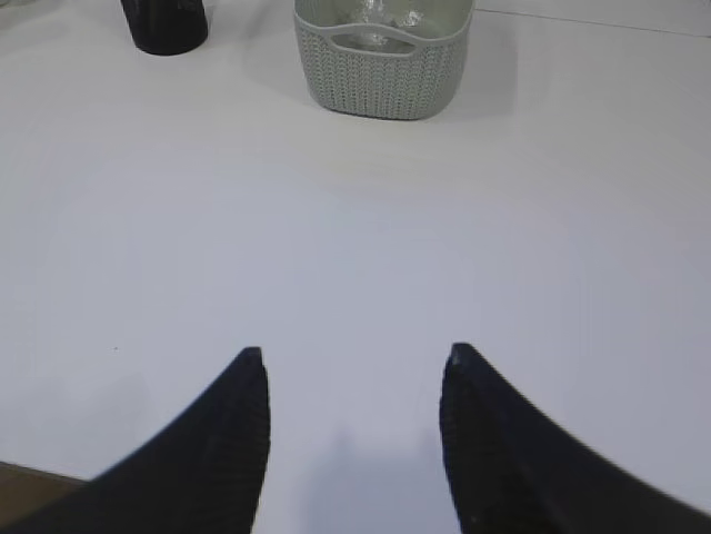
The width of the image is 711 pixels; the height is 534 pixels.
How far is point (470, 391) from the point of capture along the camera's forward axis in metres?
0.096

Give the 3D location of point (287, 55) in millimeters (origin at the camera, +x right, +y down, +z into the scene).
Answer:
(-74, -201, 576)

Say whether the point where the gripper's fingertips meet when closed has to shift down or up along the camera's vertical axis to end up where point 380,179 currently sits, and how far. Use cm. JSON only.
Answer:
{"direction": "up", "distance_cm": 8.2}

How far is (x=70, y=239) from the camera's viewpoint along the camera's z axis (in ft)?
1.379

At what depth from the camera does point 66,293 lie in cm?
39.1

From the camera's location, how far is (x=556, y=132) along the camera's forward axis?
1.660ft

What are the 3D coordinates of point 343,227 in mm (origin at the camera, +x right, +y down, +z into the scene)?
(-11, -15, 434)

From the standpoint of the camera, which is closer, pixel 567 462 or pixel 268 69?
pixel 567 462

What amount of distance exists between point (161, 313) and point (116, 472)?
0.328m

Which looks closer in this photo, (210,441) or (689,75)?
(210,441)

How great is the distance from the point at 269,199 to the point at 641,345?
297mm

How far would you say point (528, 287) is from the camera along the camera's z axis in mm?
402

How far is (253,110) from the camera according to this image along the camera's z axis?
20.46 inches

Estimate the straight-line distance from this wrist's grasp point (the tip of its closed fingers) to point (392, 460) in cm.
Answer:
23.0

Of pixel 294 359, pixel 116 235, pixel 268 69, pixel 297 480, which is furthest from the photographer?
pixel 268 69

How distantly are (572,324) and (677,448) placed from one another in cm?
9.5

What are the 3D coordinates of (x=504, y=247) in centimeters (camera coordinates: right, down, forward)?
(11.4, 0.1, 42.4)

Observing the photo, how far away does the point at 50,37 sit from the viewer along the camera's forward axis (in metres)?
0.586

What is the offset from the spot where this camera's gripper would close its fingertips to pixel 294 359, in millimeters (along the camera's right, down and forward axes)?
(-41, 50, 243)

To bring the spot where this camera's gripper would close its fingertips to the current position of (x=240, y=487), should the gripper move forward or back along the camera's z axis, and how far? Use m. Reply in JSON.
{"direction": "back", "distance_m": 0.028}

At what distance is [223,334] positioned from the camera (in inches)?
14.73

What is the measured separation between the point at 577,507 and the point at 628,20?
2.260ft

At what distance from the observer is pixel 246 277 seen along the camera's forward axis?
403mm

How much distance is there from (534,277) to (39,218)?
1.266 ft

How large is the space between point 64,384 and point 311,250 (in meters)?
0.186

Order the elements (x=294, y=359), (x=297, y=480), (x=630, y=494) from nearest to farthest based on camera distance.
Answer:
(x=630, y=494) → (x=297, y=480) → (x=294, y=359)
